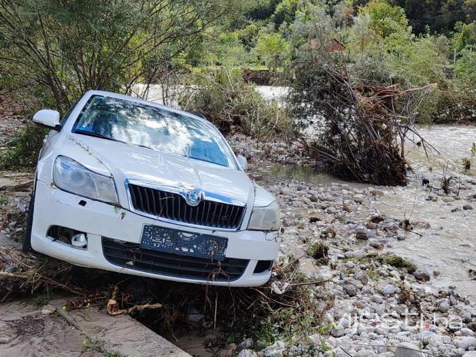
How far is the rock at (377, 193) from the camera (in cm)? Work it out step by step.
Edge pixels: (369, 192), (383, 193)
Real span ≈ 28.0 cm
Span in pixels = √((383 − 369)² + (193 − 192)²) = 14 px
Focal length ≈ 470 px
Distance from the camera = focal length × real span / span in pixels = 470 × 28.0 / 14 = 940.0 cm
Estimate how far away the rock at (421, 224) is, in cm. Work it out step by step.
Edge pixels: (412, 223), (430, 225)
Real span ≈ 29.1 cm
Span in pixels = √((430 − 412)² + (225 − 223)²) = 18 px
Distance from the camera = focal length × real span / span in pixels = 470 × 29.1 / 18 = 759.8 cm
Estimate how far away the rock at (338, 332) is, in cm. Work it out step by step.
Edge pixels: (330, 332), (344, 332)
Real span ≈ 11.3 cm
Span in pixels = 344 − 330 = 14 px
Distance from the camera = focal length × real span / span in pixels = 470 × 11.3 / 14 = 379.4 cm
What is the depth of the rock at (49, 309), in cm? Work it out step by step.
Edge pixels: (41, 310), (55, 310)
Real span ≈ 10.1 cm
Span in pixels = 55 − 41 = 14 px
Distance from the camera = focal length × real span / span in pixels = 470 × 10.1 / 14 = 339.1 cm
